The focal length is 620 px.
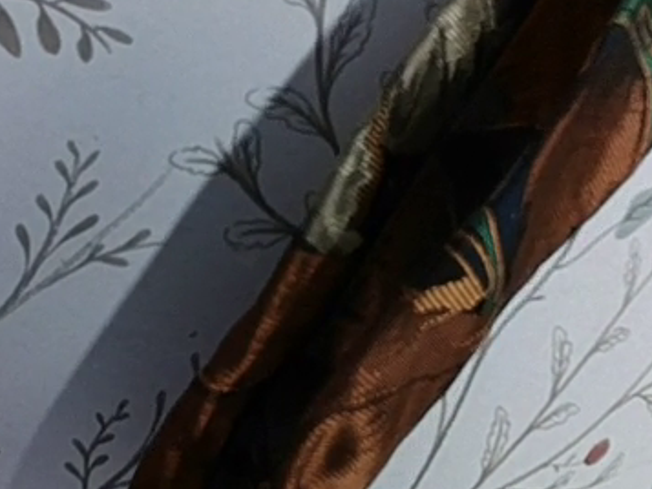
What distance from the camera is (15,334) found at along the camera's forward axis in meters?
0.104

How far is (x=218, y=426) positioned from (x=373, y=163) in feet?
0.171

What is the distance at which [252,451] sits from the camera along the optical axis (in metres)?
0.101

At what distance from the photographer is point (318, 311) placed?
0.344 ft

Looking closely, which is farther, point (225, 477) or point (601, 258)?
point (601, 258)

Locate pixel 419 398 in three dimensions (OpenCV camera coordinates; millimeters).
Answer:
(16, 26, 101)

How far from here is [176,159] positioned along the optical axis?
10.5 cm

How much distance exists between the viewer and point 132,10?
0.321 ft

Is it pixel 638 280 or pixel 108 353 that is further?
pixel 638 280

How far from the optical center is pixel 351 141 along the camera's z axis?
11.1 cm

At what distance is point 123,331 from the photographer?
10.9 centimetres

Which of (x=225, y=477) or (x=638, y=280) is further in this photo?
(x=638, y=280)

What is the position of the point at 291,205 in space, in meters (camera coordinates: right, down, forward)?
(-0.006, -0.007, 0.111)

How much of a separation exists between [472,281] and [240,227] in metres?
0.042

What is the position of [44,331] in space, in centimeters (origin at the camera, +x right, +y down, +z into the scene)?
(-5.1, 1.6, 10.5)

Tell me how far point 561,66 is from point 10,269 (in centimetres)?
10.4

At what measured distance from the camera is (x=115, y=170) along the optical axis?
10.3cm

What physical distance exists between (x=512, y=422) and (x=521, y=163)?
0.066 meters

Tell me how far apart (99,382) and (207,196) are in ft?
0.134

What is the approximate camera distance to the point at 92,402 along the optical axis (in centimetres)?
11.0

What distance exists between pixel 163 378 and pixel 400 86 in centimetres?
6.8
